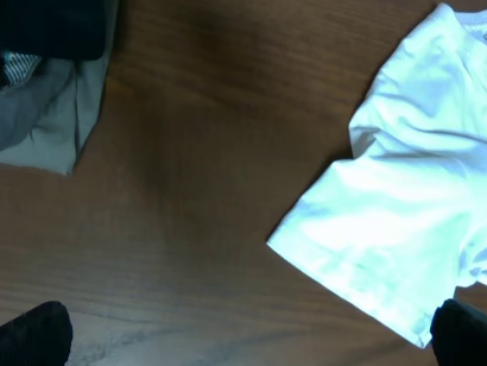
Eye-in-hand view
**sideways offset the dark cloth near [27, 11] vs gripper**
Just about 0.128 m left.

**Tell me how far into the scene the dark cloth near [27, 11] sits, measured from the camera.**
Close to 0.217 m.

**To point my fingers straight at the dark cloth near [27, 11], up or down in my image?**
Direction: up.

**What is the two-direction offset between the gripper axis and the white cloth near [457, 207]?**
You'd move 0.196 m right and 0.109 m down.

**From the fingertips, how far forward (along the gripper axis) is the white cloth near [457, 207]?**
0.250 m or so.

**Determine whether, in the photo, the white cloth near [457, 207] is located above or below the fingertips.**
The white cloth near [457, 207] appears above the fingertips in the photo.

